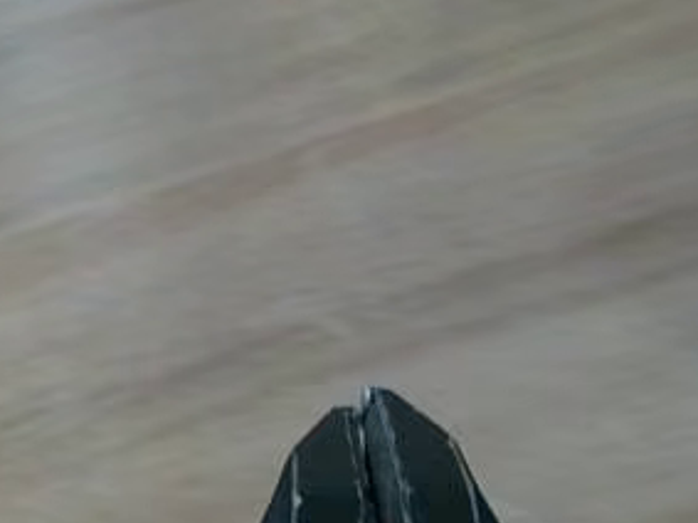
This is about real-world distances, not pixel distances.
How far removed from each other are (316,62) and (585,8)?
0.088m

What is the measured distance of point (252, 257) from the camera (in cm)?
25.0

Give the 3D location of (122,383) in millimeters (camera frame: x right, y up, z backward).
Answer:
(-51, -27, -219)

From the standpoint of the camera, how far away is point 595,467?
0.174 m

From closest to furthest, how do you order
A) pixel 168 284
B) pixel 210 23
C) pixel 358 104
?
pixel 168 284, pixel 358 104, pixel 210 23

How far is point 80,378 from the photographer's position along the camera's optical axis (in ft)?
0.730

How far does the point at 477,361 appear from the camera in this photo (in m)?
0.203

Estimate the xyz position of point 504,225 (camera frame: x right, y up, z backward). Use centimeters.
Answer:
(3.6, 0.8, -24.1)

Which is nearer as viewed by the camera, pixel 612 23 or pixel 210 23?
pixel 612 23

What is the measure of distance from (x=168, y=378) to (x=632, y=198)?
116mm

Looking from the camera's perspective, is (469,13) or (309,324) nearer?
(309,324)

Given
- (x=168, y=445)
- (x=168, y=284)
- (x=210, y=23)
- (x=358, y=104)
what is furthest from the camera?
(x=210, y=23)

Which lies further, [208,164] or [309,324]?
[208,164]

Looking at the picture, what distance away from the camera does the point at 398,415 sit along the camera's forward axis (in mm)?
95

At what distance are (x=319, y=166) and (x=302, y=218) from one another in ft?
0.082

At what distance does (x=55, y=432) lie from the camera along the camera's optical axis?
209 mm

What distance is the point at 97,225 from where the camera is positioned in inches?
10.91

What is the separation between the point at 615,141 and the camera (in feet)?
0.858

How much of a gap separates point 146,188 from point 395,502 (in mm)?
219

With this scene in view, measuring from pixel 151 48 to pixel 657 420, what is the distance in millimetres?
262

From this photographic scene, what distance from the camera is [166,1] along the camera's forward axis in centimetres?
41.9

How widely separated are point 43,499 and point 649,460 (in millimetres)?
115

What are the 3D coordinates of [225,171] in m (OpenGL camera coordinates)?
(-0.036, 0.026, -0.288)
